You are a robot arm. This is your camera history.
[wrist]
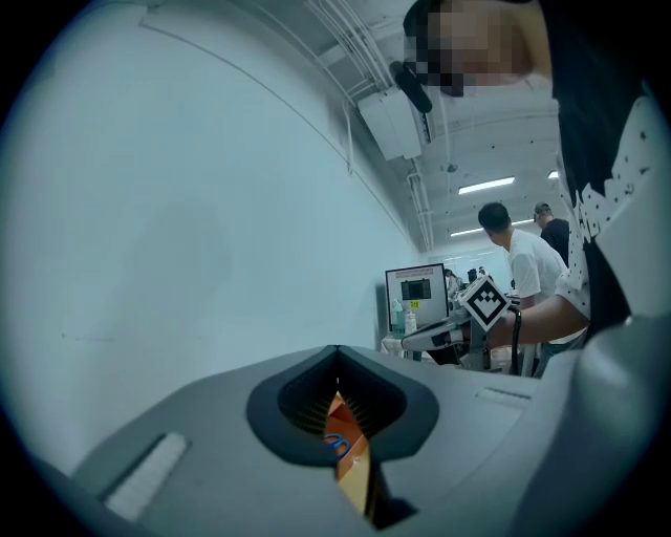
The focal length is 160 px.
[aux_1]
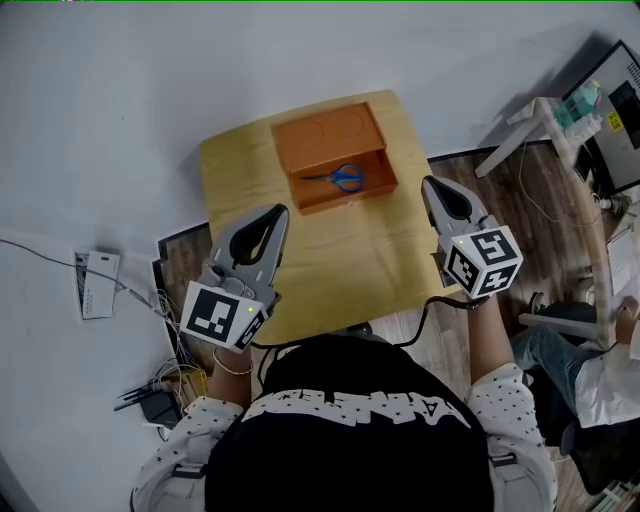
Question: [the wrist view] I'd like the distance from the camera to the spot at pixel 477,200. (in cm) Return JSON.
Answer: {"estimate_cm": 376.7}

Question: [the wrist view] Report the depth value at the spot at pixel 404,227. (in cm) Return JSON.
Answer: {"estimate_cm": 325.3}

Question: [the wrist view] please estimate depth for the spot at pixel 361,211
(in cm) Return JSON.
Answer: {"estimate_cm": 124.5}

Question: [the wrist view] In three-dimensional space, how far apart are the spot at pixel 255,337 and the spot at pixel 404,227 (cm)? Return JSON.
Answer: {"estimate_cm": 350.5}

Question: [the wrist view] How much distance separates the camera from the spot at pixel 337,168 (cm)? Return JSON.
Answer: {"estimate_cm": 101.7}

